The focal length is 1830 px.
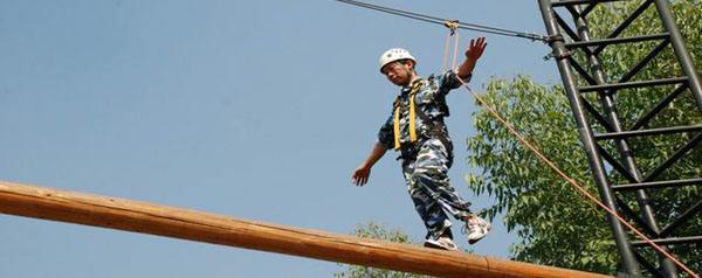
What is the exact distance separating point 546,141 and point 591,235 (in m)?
1.50

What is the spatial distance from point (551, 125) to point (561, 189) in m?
1.10

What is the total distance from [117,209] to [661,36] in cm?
581

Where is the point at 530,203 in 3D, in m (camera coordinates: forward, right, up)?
(25.05, 2.46, -0.89)

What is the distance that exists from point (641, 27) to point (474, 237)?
14075 mm

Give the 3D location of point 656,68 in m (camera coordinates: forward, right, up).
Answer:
(24.15, 4.04, 0.93)

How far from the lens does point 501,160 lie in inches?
993

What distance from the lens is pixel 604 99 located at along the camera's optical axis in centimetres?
1417

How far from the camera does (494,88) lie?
26.0m

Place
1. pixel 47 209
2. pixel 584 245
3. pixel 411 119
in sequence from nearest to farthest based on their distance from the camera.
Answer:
pixel 47 209 → pixel 411 119 → pixel 584 245

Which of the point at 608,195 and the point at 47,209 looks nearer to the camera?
the point at 47,209

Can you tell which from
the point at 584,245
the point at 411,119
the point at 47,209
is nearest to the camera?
the point at 47,209

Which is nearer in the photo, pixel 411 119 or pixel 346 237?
pixel 346 237

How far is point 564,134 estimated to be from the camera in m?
25.1

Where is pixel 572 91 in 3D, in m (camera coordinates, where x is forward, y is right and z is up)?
(13.54, 1.64, 0.35)

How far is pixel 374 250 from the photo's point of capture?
10215 millimetres

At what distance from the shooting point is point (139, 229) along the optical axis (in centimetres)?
943

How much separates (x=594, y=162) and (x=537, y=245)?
12252mm

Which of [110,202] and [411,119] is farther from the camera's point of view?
[411,119]

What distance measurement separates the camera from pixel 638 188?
520 inches

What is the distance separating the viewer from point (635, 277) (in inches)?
483

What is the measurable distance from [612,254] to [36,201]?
616 inches

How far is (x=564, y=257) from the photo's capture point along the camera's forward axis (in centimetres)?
2521
